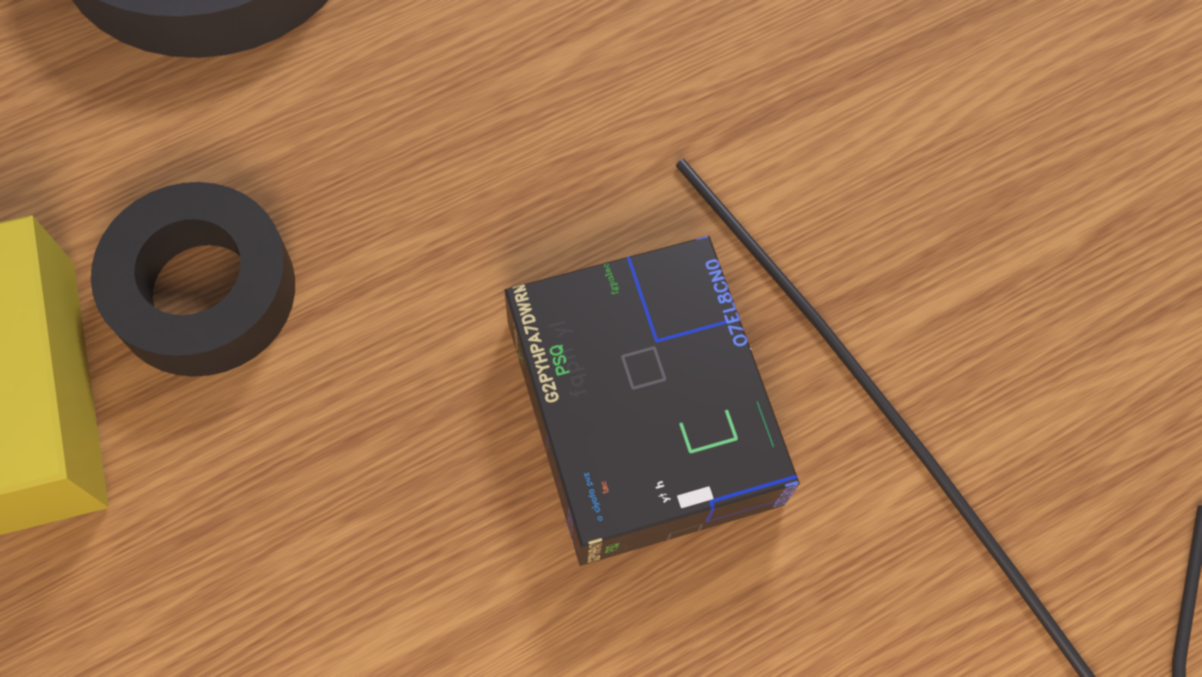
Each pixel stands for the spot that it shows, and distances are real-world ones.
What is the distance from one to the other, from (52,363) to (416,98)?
0.148m

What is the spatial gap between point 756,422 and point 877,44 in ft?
0.525

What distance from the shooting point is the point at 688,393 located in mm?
367

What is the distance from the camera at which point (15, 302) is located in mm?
362

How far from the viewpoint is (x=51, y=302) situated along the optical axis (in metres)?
0.370

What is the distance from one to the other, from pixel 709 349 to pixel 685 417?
0.022 m

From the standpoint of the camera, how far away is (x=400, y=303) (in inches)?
15.95

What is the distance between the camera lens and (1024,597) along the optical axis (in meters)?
0.375

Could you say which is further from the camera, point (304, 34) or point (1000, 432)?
point (304, 34)

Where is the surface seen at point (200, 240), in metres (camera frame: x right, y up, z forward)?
(-0.129, 0.031, 0.407)

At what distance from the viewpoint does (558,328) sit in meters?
0.373

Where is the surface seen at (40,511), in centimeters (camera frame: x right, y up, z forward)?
(-16.1, -5.0, 36.4)

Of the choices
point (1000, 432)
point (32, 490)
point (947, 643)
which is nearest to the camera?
point (32, 490)

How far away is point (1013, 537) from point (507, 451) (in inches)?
6.13

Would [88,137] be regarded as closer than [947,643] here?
No

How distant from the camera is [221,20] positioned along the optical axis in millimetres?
419

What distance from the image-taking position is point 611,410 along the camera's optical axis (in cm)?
36.5

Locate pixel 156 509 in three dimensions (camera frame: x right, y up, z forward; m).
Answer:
(-0.133, -0.051, 0.379)

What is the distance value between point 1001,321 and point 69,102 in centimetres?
31.8

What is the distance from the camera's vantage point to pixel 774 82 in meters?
0.439

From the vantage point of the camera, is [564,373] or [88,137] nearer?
[564,373]

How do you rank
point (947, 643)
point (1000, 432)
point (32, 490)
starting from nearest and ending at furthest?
point (32, 490) < point (947, 643) < point (1000, 432)

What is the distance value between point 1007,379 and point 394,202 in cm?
20.6
